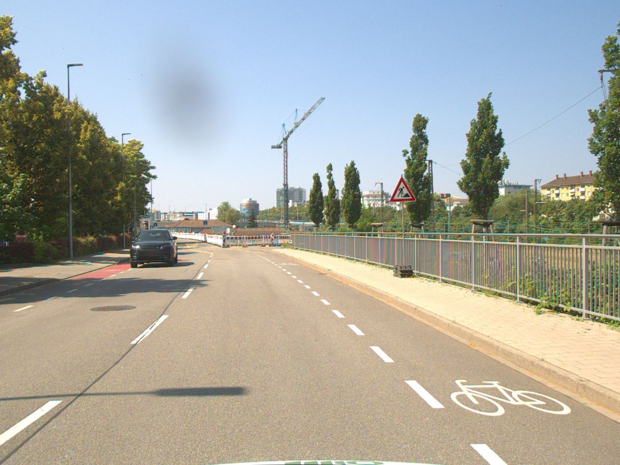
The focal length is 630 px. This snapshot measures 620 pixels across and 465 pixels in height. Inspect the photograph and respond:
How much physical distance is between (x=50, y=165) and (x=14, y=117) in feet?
9.48

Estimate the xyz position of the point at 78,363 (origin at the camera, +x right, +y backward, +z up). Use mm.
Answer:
(-2712, -7299, -1463)

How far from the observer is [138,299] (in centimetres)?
1434

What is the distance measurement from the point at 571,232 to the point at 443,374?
4830 mm

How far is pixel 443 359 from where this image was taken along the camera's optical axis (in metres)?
7.62

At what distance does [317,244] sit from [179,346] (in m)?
32.9

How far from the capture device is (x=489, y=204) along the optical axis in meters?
18.8

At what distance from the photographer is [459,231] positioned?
1598 cm

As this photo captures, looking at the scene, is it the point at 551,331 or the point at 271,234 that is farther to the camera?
the point at 271,234

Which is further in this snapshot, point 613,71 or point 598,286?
point 613,71

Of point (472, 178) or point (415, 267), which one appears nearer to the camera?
point (472, 178)

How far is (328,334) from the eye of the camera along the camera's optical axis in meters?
9.35

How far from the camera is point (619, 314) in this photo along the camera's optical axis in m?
9.25

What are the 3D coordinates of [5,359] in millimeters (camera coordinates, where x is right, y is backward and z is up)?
(-3743, -7643, -1487)

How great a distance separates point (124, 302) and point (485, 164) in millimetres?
10746

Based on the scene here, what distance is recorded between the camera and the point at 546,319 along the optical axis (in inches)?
391

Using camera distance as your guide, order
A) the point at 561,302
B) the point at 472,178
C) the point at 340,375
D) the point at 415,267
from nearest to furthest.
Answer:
the point at 340,375 → the point at 561,302 → the point at 472,178 → the point at 415,267

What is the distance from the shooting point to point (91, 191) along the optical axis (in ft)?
146

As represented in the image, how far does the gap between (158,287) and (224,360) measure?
1044 cm

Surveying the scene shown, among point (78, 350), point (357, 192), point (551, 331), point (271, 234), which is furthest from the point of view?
point (271, 234)

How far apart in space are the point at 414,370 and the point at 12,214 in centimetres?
2677

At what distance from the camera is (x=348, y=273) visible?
21.3m

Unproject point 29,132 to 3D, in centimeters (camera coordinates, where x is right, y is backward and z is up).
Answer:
(-1520, -3365, 514)
